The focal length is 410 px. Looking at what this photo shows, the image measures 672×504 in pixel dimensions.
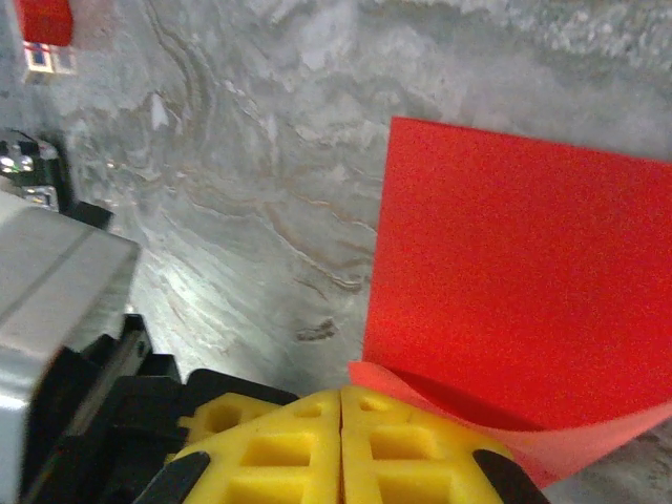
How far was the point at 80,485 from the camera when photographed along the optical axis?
0.099 metres

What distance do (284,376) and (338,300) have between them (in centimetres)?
5.3

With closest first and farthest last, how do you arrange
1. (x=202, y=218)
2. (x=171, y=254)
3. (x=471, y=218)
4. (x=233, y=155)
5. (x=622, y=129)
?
(x=622, y=129) → (x=471, y=218) → (x=233, y=155) → (x=202, y=218) → (x=171, y=254)

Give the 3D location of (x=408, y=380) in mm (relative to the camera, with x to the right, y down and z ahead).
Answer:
(19, 35, 110)

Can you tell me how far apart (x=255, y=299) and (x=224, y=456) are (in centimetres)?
10.9

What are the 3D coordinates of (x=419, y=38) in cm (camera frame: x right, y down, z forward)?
(1.9, -4.9, 9.2)

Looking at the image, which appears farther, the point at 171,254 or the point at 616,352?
the point at 171,254

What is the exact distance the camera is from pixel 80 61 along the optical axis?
30.5 centimetres

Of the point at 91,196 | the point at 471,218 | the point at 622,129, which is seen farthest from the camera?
the point at 91,196

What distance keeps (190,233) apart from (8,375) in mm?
146

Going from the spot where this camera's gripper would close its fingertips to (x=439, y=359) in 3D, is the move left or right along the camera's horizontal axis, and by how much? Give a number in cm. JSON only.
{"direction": "right", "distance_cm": 2.4}

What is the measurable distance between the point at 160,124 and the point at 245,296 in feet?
0.351

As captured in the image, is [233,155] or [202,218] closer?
[233,155]

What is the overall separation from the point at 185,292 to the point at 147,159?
0.265 feet

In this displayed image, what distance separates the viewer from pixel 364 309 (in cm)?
12.2

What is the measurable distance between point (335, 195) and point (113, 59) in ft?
0.693

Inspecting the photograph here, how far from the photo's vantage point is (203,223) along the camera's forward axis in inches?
7.66

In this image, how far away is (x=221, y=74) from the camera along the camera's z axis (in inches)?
6.25

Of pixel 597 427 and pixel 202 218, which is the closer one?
pixel 597 427

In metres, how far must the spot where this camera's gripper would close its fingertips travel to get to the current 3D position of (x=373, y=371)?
0.028

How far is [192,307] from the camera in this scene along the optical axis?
0.225 metres

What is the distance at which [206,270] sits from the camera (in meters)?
0.201

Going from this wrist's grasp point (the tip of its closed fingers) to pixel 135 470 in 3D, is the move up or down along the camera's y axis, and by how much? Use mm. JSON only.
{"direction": "down", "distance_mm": 23}

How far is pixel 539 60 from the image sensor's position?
2.95 inches

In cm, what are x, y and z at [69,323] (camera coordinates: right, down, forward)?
(-4.7, 1.2, 7.1)

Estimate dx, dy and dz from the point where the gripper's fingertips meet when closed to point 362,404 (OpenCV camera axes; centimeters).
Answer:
(0.4, -0.5, -1.2)

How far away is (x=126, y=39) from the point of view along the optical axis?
227 mm
